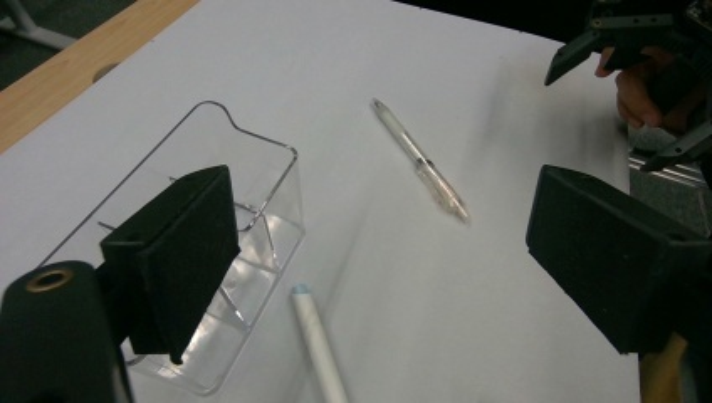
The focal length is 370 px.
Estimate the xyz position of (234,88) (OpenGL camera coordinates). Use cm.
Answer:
(-12.2, 11.4, -36.5)

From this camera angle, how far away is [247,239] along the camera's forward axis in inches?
7.20

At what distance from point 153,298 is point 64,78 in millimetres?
450

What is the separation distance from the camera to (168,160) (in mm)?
192

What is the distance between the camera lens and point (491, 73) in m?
0.393

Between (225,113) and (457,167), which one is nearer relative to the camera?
(225,113)

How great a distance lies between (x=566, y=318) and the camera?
25.0 cm

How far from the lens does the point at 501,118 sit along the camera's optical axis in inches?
13.99

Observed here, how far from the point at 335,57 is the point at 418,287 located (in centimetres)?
26.7

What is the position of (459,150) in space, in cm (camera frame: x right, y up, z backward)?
(9.4, 4.7, -33.1)

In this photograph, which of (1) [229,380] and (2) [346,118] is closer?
(1) [229,380]

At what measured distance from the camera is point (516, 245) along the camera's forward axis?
11.00 inches

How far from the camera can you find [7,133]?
0.339m

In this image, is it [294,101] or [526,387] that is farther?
[294,101]

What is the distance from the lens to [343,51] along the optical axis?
0.405 metres

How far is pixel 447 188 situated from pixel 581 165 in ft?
0.436

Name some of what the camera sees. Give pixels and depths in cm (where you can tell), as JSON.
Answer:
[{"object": "clear plastic organizer", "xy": [252, 197]}, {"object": "white marker", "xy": [319, 345], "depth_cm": 22.5}, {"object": "clear pen", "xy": [420, 165]}]

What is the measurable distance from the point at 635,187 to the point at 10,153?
4.930 ft
